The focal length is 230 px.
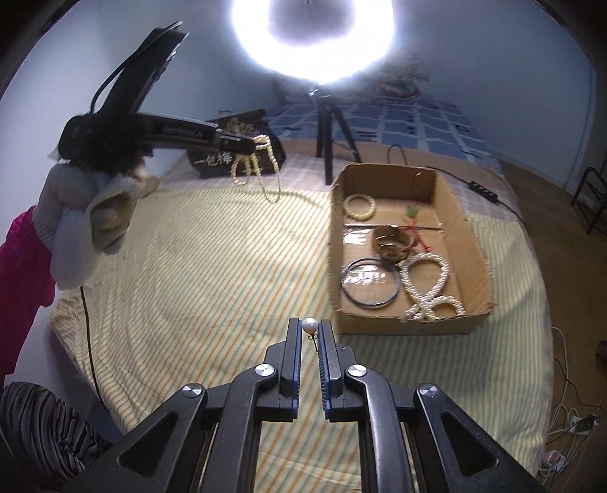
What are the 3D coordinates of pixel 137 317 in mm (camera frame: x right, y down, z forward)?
(-267, 86, 295)

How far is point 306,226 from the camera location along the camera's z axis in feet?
1.190

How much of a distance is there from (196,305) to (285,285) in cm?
12.8

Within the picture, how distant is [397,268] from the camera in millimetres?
279

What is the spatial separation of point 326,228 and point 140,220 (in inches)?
17.75

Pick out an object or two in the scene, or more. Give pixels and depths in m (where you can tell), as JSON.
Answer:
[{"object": "cardboard box", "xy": [409, 265], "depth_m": 0.282}, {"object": "pearl earring", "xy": [309, 326]}]

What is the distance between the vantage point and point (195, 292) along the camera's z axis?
1.017 ft

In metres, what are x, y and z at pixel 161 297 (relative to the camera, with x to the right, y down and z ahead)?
(-0.224, 0.053, 0.312)

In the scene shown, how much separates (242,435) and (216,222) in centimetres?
40.6

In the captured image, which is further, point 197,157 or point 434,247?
point 197,157

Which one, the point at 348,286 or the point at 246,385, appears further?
the point at 348,286

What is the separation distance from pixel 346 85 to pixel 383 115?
1.016 feet

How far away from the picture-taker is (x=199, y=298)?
0.988 ft

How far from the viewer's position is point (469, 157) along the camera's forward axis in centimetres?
50.5

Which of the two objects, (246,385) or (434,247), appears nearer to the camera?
(246,385)

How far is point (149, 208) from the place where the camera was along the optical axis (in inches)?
19.04

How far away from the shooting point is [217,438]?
4.3 centimetres

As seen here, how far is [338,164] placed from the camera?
0.487 meters
